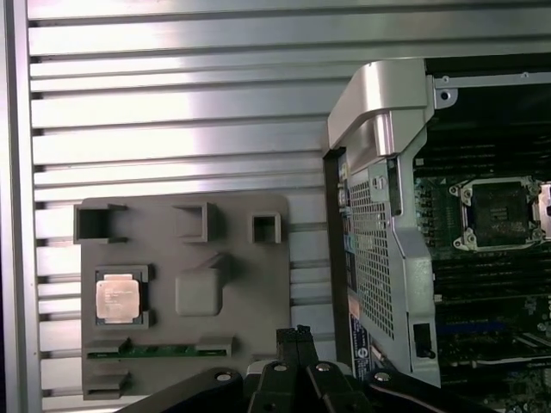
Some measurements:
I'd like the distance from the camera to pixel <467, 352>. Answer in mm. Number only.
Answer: 294
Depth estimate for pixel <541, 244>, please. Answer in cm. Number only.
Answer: 35.4
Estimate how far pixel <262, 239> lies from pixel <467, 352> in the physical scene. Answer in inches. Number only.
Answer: 8.3
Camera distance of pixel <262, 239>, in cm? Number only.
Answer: 35.3
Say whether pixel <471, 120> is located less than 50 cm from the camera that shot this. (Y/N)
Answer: Y
